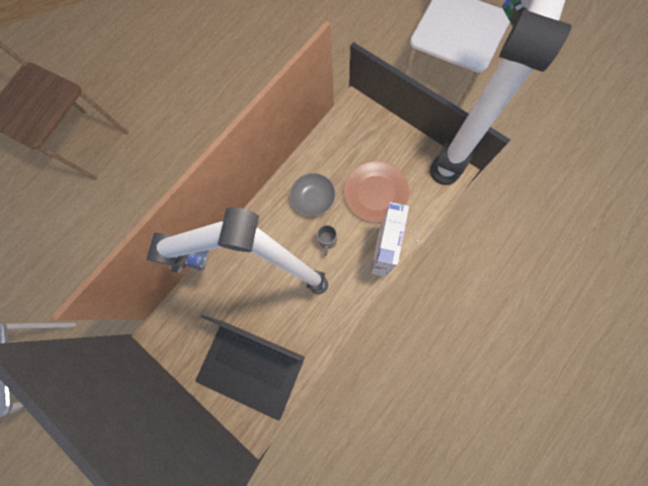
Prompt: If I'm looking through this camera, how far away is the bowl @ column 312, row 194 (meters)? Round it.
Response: 1.3 m.

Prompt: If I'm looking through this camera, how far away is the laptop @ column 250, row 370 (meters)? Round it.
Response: 1.2 m.

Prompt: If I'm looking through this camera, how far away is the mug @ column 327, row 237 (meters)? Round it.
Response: 1.3 m.

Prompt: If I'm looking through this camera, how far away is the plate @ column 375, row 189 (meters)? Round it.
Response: 1.3 m.

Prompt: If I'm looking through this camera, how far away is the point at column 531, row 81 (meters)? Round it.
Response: 2.2 m.

